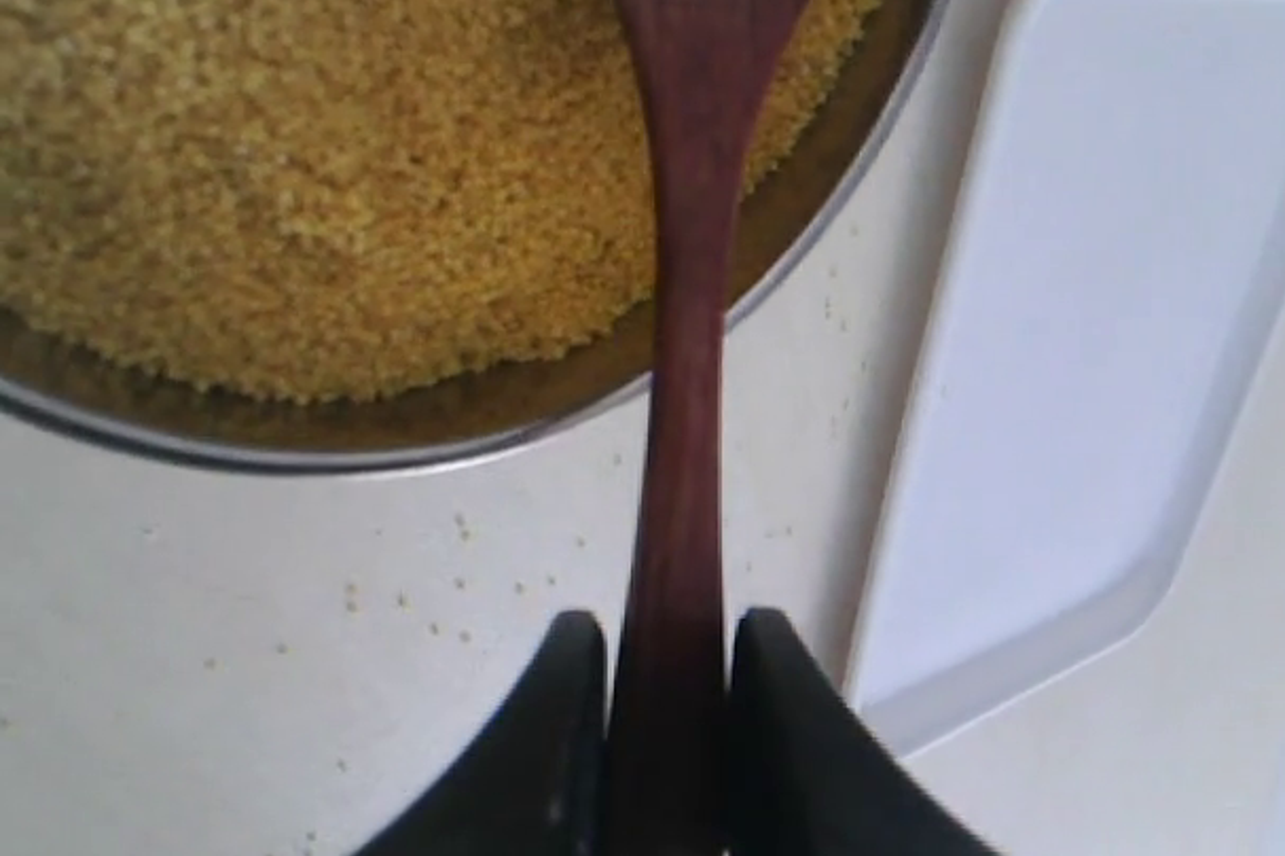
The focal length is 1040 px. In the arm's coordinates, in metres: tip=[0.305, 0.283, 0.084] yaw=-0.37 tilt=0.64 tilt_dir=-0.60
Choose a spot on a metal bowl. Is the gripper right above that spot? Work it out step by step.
Metal bowl: at (58, 388)
Going straight down, the gripper lands at: (358, 381)
Gap right in the picture: about -0.048 m
Gap up in the picture: about 0.038 m
Picture right, in the arm's axes = (cos(yaw), sin(yaw)) = (cos(-0.37), sin(-0.37)) = (0.932, -0.362)
Picture up, in the arm's axes = (-sin(yaw), cos(yaw)) = (0.362, 0.932)
Move = gap right * picture right + gap up * picture up = -0.048 * (0.932, -0.362) + 0.038 * (0.362, 0.932) = (-0.031, 0.053) m
Target = tip + move = (0.305, 0.283) + (-0.031, 0.053) = (0.274, 0.336) m
Distance to move = sqrt((-0.031)^2 + 0.053^2) = 0.061 m
Lined up (within 0.02 m)? 0.061 >= 0.02, so no
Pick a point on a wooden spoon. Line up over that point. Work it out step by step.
Wooden spoon: at (708, 9)
Going straight down, the gripper lands at: (358, 381)
Gap right in the picture: about 0.015 m
Gap up in the picture: about 0.070 m
Picture right, in the arm's axes = (cos(yaw), sin(yaw)) = (cos(-0.37), sin(-0.37)) = (0.932, -0.362)
Picture up, in the arm's axes = (-sin(yaw), cos(yaw)) = (0.362, 0.932)
Move = gap right * picture right + gap up * picture up = 0.015 * (0.932, -0.362) + 0.070 * (0.362, 0.932) = (0.039, 0.060) m
Target = tip + move = (0.305, 0.283) + (0.039, 0.060) = (0.344, 0.343) m
Distance to move = sqrt(0.039^2 + 0.060^2) = 0.072 m
Lined up already (within 0.02 m)? 0.072 >= 0.02, so no
